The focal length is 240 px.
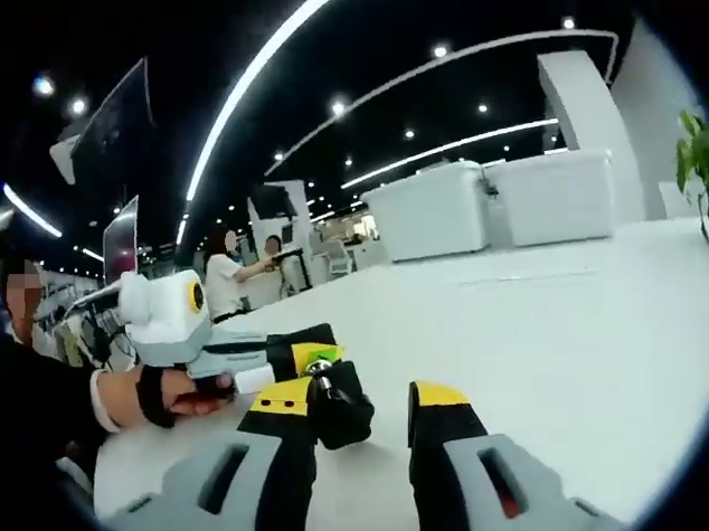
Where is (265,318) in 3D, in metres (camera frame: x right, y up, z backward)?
(-0.199, -0.117, -0.491)

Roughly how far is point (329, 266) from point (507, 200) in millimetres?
3088

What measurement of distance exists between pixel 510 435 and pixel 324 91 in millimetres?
3475

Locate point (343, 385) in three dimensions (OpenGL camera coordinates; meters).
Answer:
(-0.008, -0.082, -0.147)

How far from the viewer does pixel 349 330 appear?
1.044 ft

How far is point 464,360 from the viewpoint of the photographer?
0.172 m

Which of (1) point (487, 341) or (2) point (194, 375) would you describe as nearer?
(2) point (194, 375)

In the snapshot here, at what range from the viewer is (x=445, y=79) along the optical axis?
2461 mm

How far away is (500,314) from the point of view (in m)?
0.228

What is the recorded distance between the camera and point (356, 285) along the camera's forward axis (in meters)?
0.627

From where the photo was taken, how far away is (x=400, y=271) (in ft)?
2.203

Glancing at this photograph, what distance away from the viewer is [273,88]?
220.9 centimetres

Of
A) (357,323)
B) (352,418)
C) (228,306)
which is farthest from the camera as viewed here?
(228,306)

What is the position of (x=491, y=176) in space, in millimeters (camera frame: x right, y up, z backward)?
(380, 252, -544)

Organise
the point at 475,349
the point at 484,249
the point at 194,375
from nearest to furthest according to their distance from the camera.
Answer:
the point at 194,375 → the point at 475,349 → the point at 484,249

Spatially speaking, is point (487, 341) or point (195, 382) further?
point (487, 341)

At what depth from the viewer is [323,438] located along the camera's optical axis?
9.3 cm

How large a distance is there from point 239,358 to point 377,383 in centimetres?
11.3

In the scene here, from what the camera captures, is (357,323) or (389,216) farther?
(389,216)

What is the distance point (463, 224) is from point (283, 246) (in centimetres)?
172.0

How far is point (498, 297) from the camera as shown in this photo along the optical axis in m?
0.277

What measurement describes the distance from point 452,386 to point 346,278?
62.7 centimetres

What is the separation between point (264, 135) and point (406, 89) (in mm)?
2318
